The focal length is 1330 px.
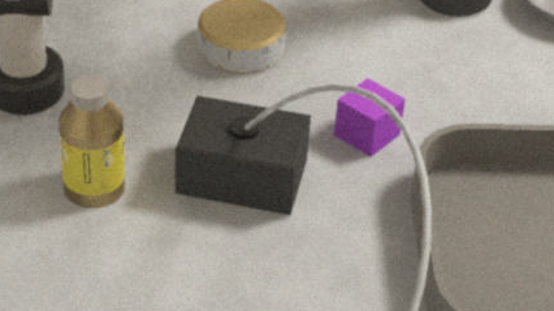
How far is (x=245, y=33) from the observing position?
126.2 centimetres

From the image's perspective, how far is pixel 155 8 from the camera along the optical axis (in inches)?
52.92

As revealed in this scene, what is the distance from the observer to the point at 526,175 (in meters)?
1.181

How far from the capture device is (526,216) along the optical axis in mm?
1142

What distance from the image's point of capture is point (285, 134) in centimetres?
112.4

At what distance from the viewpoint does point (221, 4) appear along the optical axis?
50.97 inches

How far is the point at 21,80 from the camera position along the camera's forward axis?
3.913 ft

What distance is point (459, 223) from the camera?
1132 millimetres

